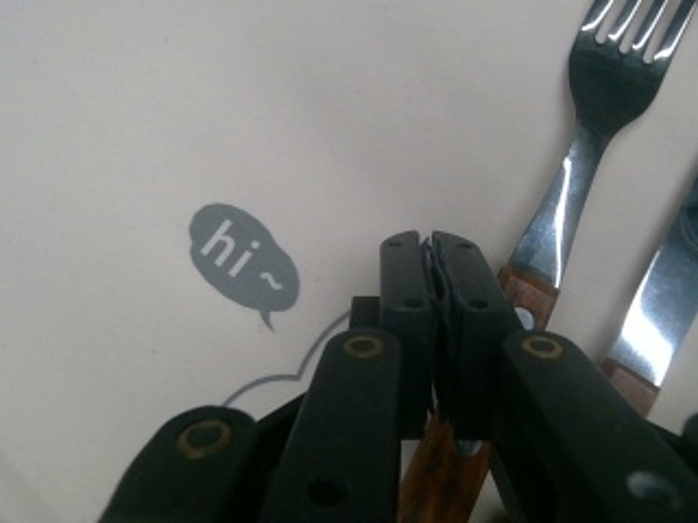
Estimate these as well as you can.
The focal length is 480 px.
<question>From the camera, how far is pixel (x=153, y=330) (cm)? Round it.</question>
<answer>11 centimetres</answer>
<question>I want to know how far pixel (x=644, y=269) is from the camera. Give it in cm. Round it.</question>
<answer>11 centimetres</answer>
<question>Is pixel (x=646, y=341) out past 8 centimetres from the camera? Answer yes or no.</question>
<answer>yes</answer>
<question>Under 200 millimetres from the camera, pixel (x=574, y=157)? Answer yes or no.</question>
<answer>yes</answer>
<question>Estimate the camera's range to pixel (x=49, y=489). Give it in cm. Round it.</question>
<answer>11 centimetres</answer>
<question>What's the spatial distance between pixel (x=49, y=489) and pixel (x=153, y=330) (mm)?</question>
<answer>41 millimetres</answer>
